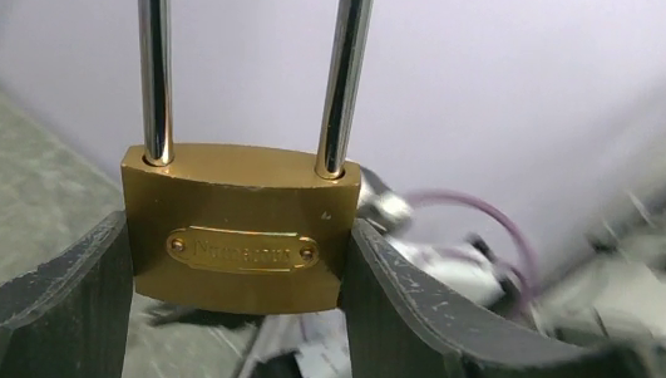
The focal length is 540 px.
Prompt: For my depth test, please say which of pixel 54,268 and pixel 217,217 is the farther object. Tell me briefly.
Response: Probably pixel 217,217.

Prompt: For my depth test, please say which of pixel 600,9 and pixel 211,99 is the farther object. Tell me briefly.
Response: Probably pixel 211,99.

Prompt: For my depth test, please say which of pixel 605,142 and pixel 183,157 is the farther object. Tell me briefly.
Response: Probably pixel 605,142.

Prompt: Estimate the distance between the camera and pixel 603,219. Tell me briefly.
Response: Estimated at 36.2 inches.

Prompt: Estimate the distance that separates pixel 605,142 and pixel 603,219. Tell me briefly.
Response: Roughly 5.2 inches.

Prompt: Distance of pixel 54,268 relative to pixel 600,9? Tell me briefly.
Response: About 33.3 inches, straight-line.

